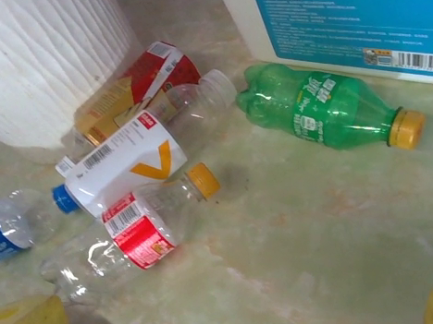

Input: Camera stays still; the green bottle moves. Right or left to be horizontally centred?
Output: Left
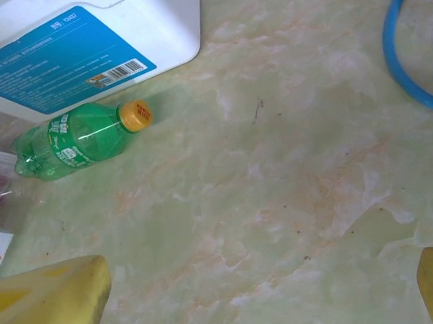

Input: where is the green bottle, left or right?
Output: Left
